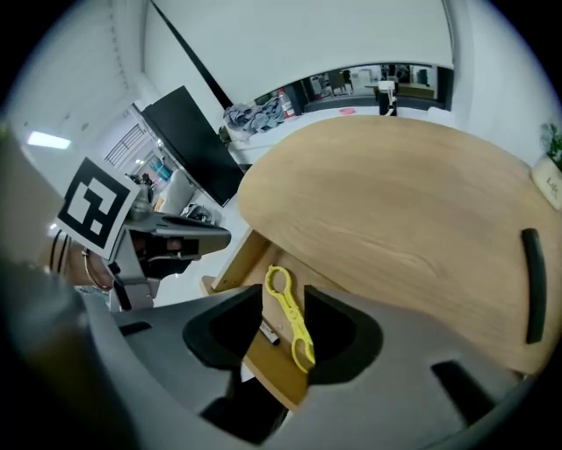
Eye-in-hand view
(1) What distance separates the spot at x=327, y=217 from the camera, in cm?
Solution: 18 cm
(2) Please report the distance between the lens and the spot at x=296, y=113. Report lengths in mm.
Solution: 770 mm
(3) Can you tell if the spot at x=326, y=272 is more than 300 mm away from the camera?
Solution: no
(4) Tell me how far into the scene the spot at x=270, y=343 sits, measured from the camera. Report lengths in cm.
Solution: 21 cm
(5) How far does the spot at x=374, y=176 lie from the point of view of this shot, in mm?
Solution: 181 mm
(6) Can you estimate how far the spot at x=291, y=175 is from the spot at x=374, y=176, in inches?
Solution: 6 in
